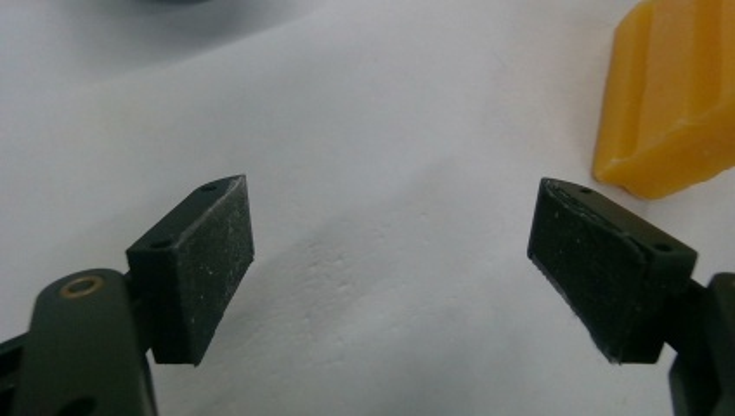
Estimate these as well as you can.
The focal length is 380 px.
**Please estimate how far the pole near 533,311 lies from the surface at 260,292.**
I can't tell, because I don't see any pole.

